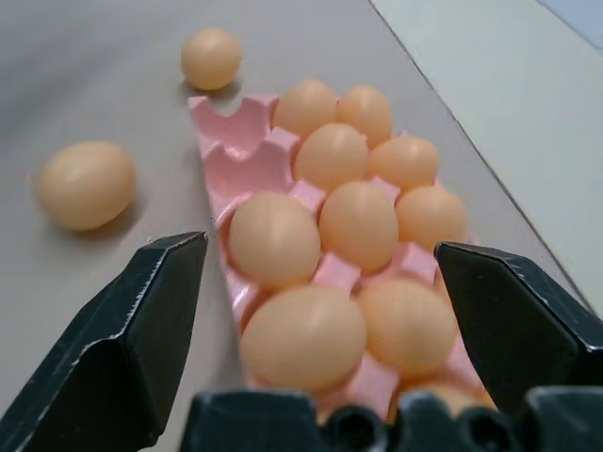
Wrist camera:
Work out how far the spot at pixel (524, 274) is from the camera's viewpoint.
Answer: It's 7.0 centimeters away.
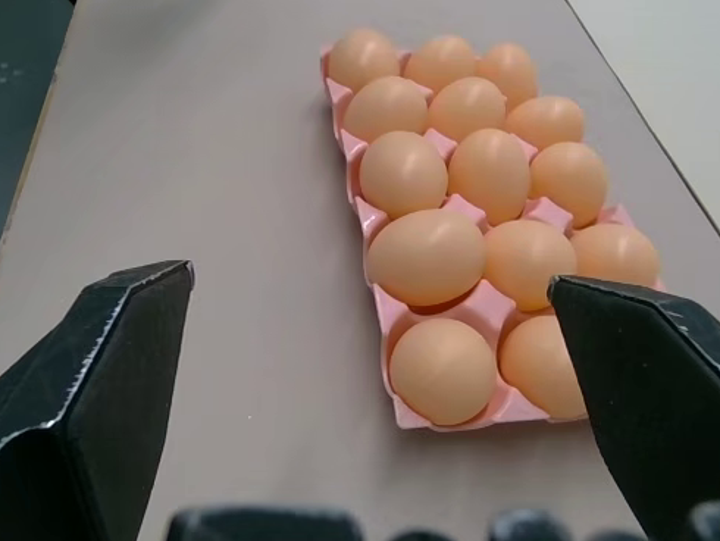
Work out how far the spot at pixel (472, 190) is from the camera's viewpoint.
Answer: It's 27.4 centimeters away.
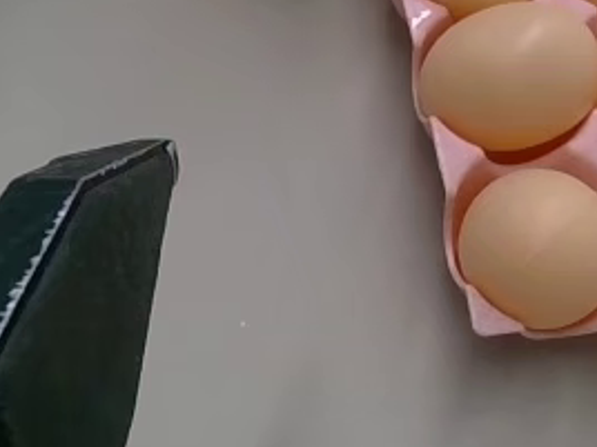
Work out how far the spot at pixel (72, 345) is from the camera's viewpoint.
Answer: It's 7.3 centimeters away.
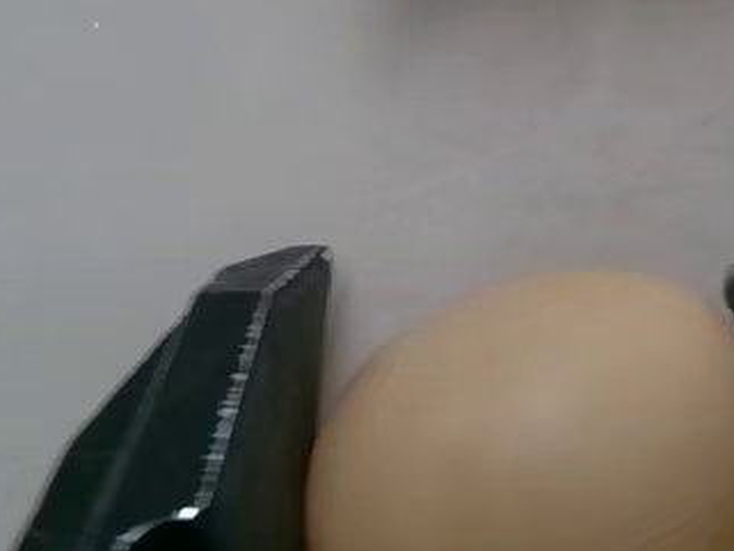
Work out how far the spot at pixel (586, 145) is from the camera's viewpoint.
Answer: It's 11.3 centimeters away.
